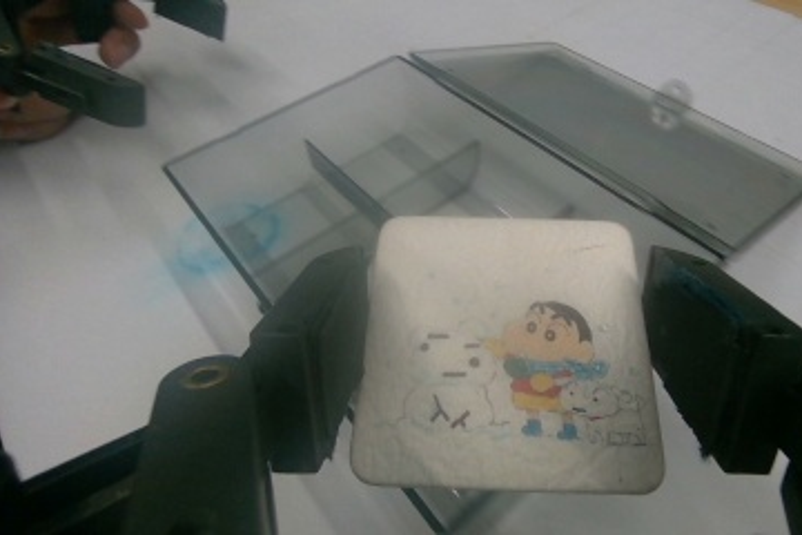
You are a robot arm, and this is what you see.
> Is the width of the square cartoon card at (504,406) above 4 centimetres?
Yes
